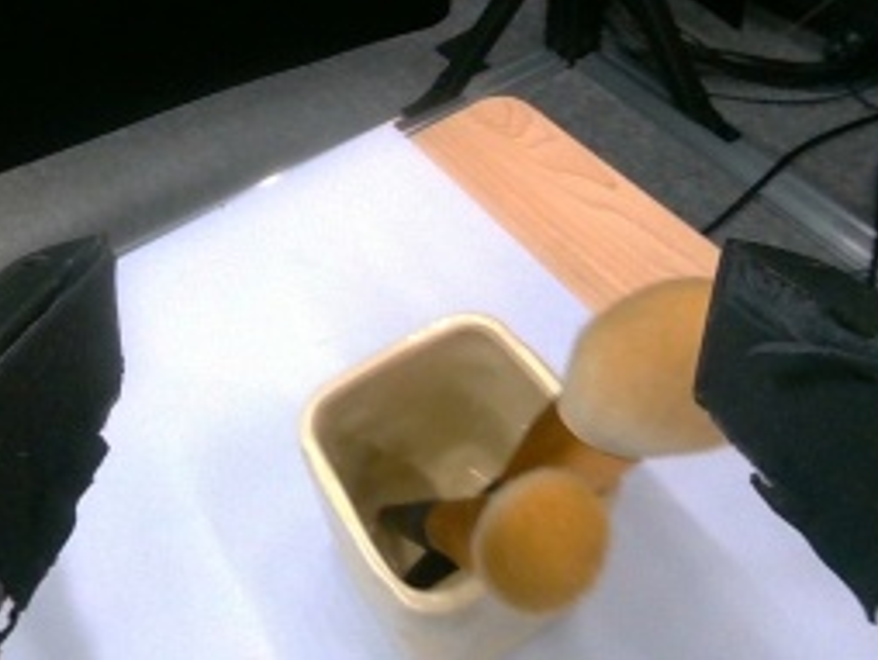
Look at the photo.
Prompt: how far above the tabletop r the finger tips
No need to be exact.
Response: Roughly 237 mm.

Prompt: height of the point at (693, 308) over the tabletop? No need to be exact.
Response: Roughly 178 mm.

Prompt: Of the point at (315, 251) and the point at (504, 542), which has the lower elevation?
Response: The point at (315, 251).

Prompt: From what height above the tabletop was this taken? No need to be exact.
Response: Roughly 326 mm.

